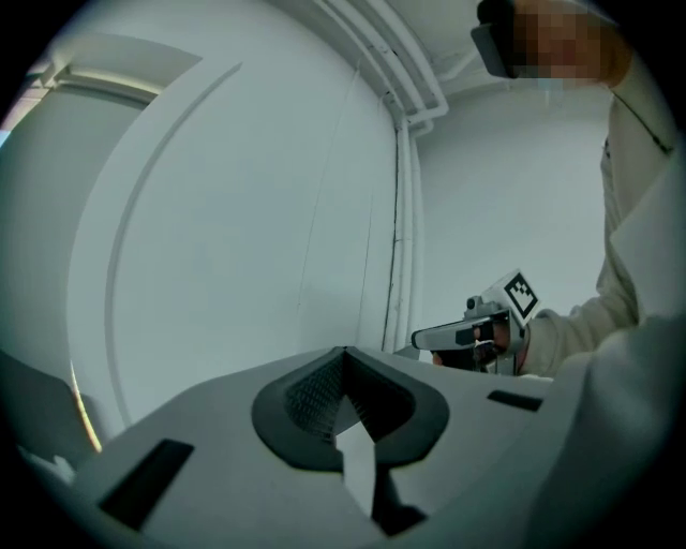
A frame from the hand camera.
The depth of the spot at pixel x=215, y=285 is 0.328 m.
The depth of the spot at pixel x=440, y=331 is 0.180 m.
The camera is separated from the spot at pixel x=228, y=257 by 0.352 m.
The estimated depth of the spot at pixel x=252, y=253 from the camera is 0.398 m.
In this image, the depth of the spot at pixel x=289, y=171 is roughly 0.474 m.
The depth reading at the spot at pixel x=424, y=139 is 1.238 m.
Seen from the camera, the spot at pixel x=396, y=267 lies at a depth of 0.900 m.
